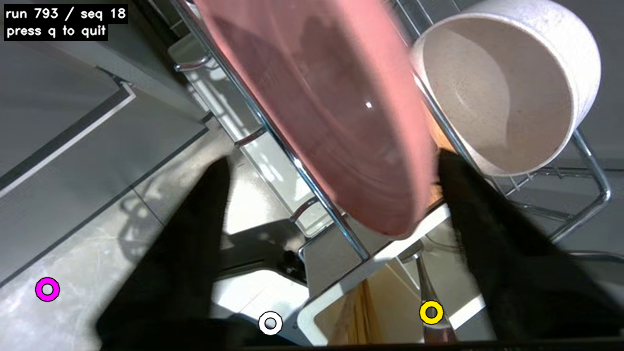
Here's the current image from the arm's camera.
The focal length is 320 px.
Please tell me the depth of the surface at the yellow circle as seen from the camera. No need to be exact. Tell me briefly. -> Maybe 21 cm.
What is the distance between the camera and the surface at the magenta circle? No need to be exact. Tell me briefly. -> Around 78 cm.
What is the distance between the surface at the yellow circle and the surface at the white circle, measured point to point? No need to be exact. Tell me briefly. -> About 42 cm apart.
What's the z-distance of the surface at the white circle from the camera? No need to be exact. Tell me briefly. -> 57 cm.
